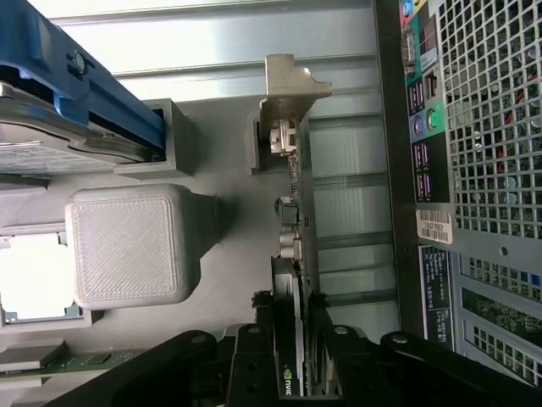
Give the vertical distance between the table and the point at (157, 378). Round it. 13 cm.
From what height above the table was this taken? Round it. 21 cm.
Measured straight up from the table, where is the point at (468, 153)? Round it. 7 cm.
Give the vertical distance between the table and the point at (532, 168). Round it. 10 cm.
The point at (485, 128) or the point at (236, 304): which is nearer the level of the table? The point at (236, 304).
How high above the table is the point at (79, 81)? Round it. 12 cm.
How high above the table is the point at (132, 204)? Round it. 14 cm.
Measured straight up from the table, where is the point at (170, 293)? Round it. 14 cm.
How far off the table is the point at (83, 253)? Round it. 14 cm.
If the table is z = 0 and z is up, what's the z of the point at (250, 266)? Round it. 0 cm.
